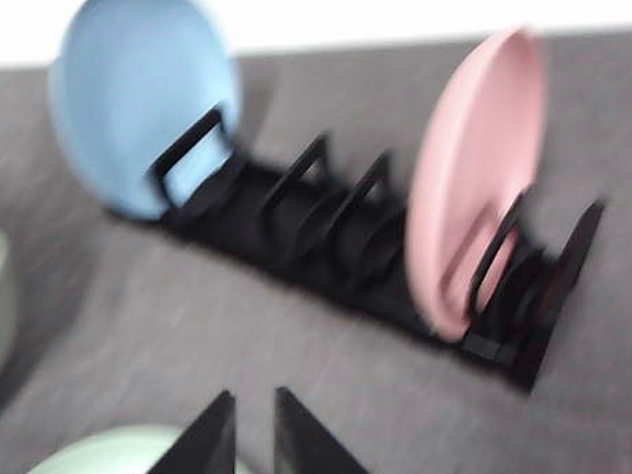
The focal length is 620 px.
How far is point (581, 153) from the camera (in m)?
0.593
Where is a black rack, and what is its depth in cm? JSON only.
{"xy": [328, 236], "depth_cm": 45.9}
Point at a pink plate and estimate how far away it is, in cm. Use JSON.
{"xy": [481, 149], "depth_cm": 45.8}
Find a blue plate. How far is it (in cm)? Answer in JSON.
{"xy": [141, 69], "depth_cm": 55.9}
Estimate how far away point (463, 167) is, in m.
0.446
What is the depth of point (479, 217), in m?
0.486
